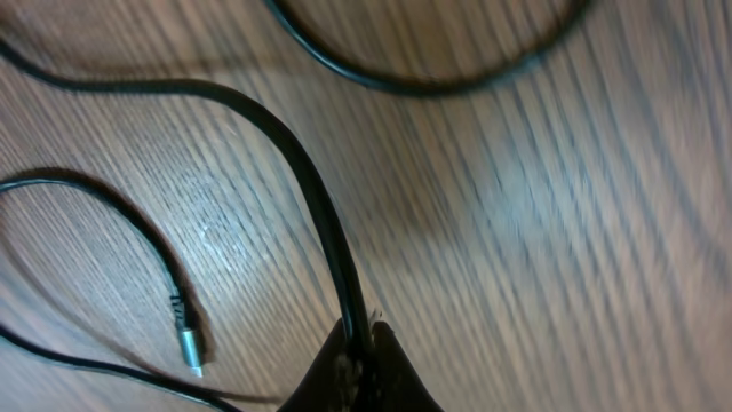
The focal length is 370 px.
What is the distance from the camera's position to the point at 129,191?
0.500ft

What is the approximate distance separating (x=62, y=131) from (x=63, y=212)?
36 millimetres

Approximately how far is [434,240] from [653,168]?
0.078 metres

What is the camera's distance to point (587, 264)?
0.456 ft

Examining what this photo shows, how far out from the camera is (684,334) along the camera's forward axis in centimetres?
14.4

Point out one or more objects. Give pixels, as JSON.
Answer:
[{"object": "plug-tipped cable", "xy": [152, 237]}, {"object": "pinched cable", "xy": [311, 188]}]

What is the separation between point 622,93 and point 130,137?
177mm

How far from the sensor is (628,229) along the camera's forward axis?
0.435 feet

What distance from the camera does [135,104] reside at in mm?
140

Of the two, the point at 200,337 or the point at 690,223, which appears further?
the point at 200,337

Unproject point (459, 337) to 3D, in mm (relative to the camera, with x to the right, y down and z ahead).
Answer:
(39, 55, 157)

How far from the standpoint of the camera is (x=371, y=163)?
0.446 feet

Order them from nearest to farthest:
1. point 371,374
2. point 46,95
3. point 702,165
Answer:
point 371,374, point 702,165, point 46,95

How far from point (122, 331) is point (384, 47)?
178 mm

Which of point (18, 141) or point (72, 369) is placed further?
point (72, 369)

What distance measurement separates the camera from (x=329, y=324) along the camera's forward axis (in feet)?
0.537

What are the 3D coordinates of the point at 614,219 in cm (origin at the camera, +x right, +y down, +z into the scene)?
(8.9, 0.4, 13.2)

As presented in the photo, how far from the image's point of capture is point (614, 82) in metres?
0.117
